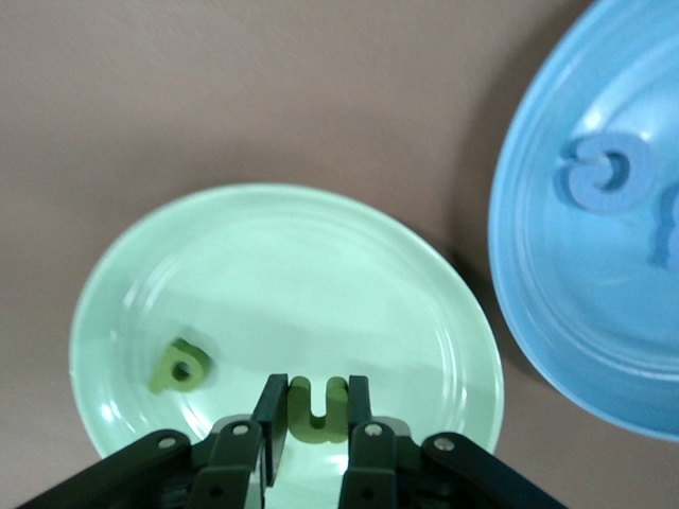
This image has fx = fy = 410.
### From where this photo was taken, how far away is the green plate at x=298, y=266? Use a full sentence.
Relative to the camera, the green plate at x=298, y=266 sits at a depth of 19.0 centimetres.

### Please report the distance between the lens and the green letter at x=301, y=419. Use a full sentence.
From the viewpoint of this photo, the green letter at x=301, y=419 is 15.2 centimetres away.

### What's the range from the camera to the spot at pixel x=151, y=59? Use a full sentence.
The spot at pixel x=151, y=59 sits 17.5 centimetres from the camera.

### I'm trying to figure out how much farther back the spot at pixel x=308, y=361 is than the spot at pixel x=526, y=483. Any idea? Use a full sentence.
How much farther the spot at pixel x=308, y=361 is than the spot at pixel x=526, y=483 from the camera: 10.9 centimetres.

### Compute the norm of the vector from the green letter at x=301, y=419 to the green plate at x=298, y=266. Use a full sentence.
A straight line from the green letter at x=301, y=419 to the green plate at x=298, y=266 would be 6.8 centimetres long.

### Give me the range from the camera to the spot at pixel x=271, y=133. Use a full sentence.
The camera is separated from the spot at pixel x=271, y=133 by 17.9 centimetres.

